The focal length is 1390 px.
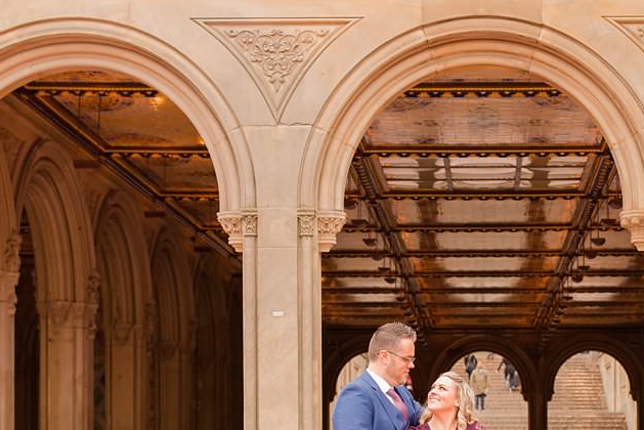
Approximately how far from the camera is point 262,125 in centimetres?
1178

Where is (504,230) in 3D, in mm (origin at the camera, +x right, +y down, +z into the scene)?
(2936, 248, 22368)

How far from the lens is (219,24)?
11.9 metres

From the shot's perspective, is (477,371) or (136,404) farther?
(477,371)

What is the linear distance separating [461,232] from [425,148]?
6.69 m

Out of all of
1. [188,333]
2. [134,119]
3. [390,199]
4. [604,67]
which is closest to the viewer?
[604,67]

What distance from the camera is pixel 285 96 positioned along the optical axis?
11.8 metres

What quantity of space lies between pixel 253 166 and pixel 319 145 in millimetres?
576

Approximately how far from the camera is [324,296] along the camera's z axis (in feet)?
102

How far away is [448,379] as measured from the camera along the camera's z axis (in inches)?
290

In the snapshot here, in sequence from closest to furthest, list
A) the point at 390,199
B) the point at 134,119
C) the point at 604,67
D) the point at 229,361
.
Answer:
the point at 604,67, the point at 134,119, the point at 390,199, the point at 229,361

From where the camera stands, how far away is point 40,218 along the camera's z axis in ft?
56.2

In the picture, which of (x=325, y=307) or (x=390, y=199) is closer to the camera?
(x=390, y=199)

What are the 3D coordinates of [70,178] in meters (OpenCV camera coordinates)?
(-3.02, -0.42, 17.35)

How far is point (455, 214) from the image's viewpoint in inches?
838

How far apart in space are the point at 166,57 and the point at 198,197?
842 cm

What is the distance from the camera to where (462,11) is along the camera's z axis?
11.7m

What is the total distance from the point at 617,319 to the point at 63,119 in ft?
76.3

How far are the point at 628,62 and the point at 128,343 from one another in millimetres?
10812

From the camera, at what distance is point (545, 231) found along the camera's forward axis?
2271 centimetres

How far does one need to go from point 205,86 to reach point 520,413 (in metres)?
42.9

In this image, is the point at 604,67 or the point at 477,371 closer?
the point at 604,67

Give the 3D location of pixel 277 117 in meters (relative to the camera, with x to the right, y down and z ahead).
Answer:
(-0.36, -0.81, 11.78)
